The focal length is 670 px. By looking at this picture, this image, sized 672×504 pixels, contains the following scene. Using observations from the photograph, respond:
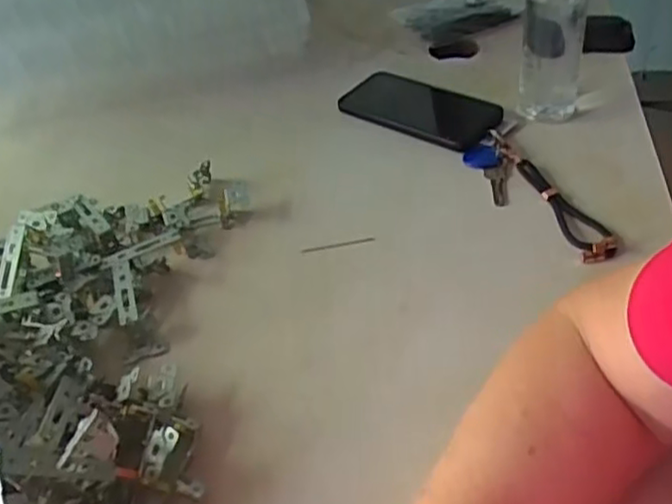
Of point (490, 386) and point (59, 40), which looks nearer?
point (490, 386)

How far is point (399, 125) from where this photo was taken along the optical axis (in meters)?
0.687

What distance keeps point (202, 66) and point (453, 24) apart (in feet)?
0.999

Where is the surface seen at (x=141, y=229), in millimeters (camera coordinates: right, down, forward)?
(-169, -20, 602)

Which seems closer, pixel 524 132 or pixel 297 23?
pixel 524 132

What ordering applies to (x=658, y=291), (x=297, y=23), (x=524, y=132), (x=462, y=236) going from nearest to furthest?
1. (x=658, y=291)
2. (x=462, y=236)
3. (x=524, y=132)
4. (x=297, y=23)

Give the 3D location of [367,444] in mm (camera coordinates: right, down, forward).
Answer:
(20, 122, 426)

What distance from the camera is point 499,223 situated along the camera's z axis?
1.898ft

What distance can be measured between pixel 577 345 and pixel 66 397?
0.317 m

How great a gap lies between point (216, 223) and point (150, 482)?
10.06 inches

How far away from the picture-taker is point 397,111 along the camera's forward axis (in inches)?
27.32

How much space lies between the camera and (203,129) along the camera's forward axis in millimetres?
818

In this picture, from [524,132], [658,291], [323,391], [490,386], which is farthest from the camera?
[524,132]

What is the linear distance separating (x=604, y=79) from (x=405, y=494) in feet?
1.652

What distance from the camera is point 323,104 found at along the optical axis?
728 millimetres

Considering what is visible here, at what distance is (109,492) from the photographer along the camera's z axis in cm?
41.8

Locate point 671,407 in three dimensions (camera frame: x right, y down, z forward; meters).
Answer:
(0.180, 0.084, 0.351)

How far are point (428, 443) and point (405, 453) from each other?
15 mm

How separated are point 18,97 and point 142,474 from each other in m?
0.469

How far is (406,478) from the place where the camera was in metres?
0.406

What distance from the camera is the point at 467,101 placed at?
0.693 metres

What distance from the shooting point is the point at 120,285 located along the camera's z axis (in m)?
0.538
